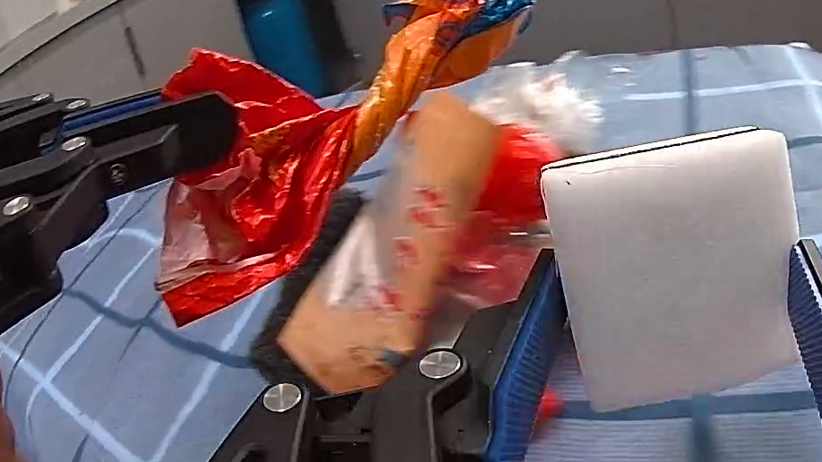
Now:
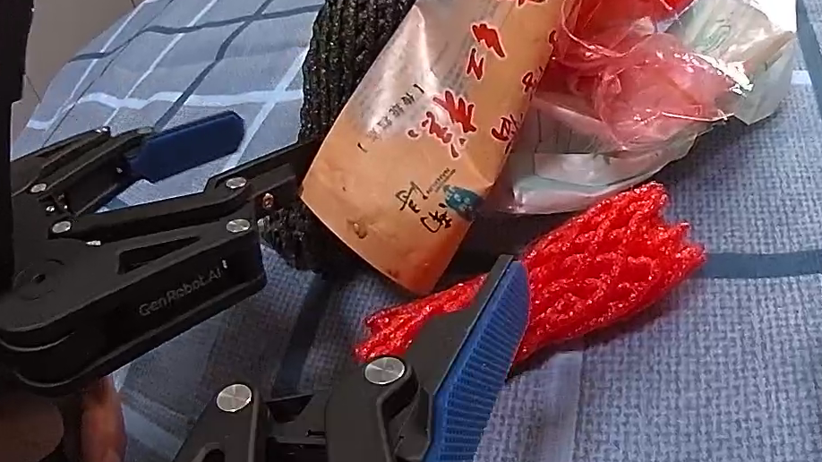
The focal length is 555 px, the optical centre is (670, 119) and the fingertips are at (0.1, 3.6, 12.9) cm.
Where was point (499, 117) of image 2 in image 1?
[415, 303]
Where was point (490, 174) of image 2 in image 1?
[412, 340]
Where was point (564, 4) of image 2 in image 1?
[457, 228]
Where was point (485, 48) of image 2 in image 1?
[406, 256]
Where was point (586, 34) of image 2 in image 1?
[474, 249]
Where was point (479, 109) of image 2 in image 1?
[405, 296]
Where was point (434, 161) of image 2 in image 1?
[373, 329]
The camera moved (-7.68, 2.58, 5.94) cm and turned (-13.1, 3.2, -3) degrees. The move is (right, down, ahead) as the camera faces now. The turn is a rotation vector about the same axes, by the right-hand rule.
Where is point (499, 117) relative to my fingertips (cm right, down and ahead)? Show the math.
Match in image 1: (415, 303)
Lens distortion: too large to triangulate
Estimated depth ≈ 16.6 cm
Right of the camera ≈ -5.3 cm
Down from the camera ≈ 0.0 cm
Offset = (right, down, depth) − fingertips = (-5.3, 0.0, 16.6) − (0.1, 3.6, 12.9) = (-5.4, -3.6, 3.7) cm
Is that point where the fingertips would close? no
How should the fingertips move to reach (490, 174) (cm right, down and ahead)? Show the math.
Match in image 1: (412, 340)
Lens distortion: too large to triangulate
Estimated depth ≈ 16.5 cm
Right of the camera ≈ -5.6 cm
Down from the camera ≈ 1.7 cm
Offset = (right, down, depth) − fingertips = (-5.6, 1.7, 16.5) − (0.1, 3.6, 12.9) = (-5.7, -1.9, 3.6) cm
Is that point where the fingertips would close? no
